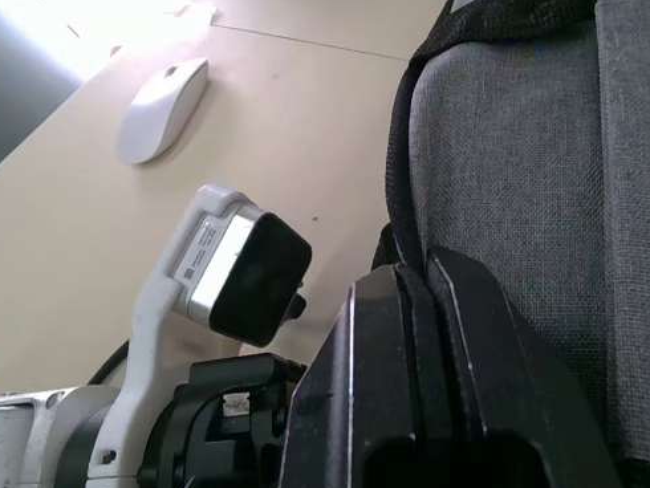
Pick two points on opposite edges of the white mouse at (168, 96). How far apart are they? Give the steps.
Real size: about 10.0 cm
Edges: (127, 163), (192, 59)
Size in pixels = sqrt((192 - 127)^2 + (163 - 59)^2) = 123 px
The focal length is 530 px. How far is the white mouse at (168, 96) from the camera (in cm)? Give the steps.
Distance from the camera = focal length * real size / size in pixels = 530 * 10.0 / 123 = 43.1 cm
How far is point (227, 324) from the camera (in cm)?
16.0
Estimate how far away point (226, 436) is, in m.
0.132
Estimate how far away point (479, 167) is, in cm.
11.2
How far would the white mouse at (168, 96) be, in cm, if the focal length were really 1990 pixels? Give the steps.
Distance from the camera = focal length * real size / size in pixels = 1990 * 10.0 / 123 = 161.8 cm
